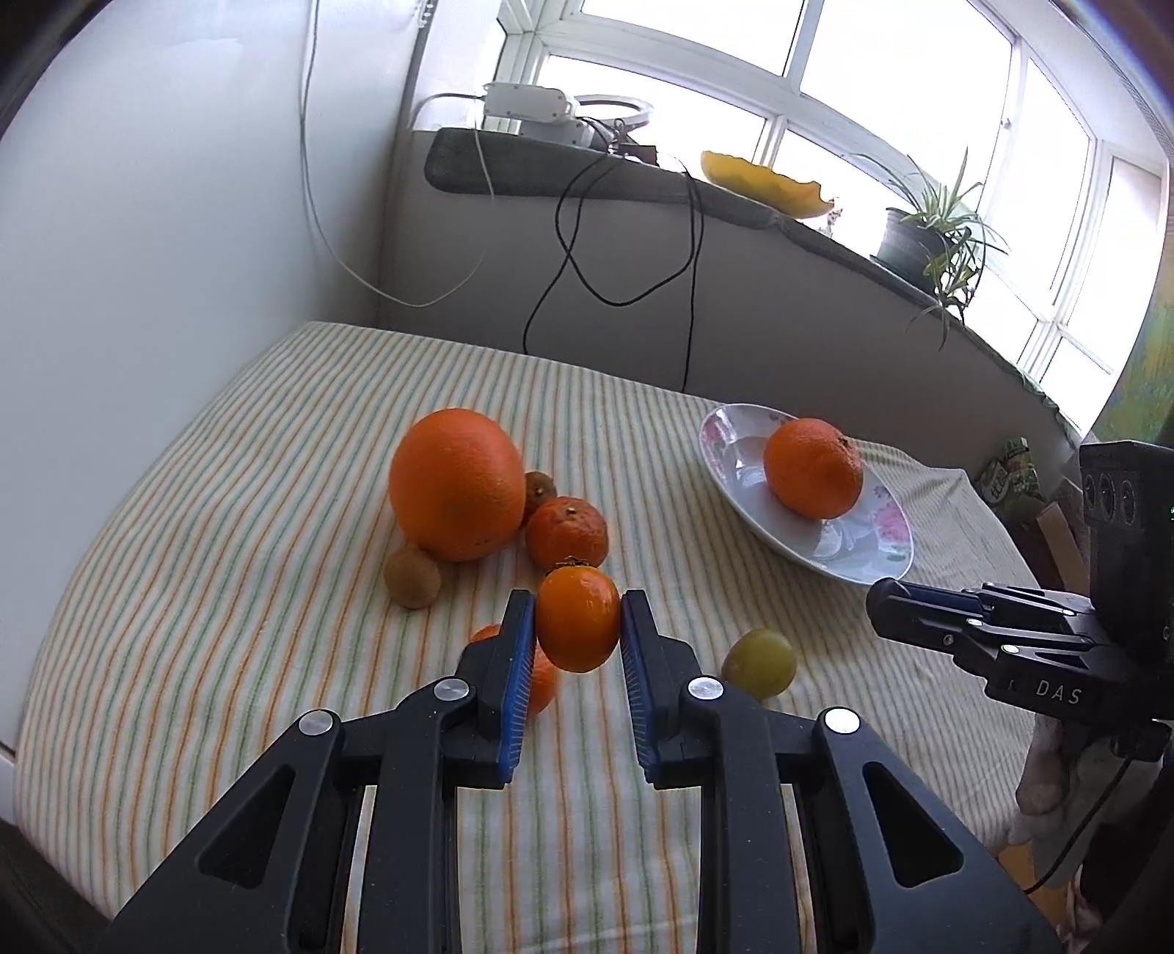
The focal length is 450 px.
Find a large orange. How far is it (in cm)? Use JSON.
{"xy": [454, 475], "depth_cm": 18.0}
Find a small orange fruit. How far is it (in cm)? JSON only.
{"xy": [577, 604], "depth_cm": 11.1}
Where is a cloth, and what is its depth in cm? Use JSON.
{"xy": [230, 604], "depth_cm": 15.1}
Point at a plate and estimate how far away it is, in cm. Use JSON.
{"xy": [866, 544], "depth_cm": 27.1}
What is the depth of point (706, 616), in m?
0.214
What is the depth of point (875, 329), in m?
0.532
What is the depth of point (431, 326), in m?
0.542
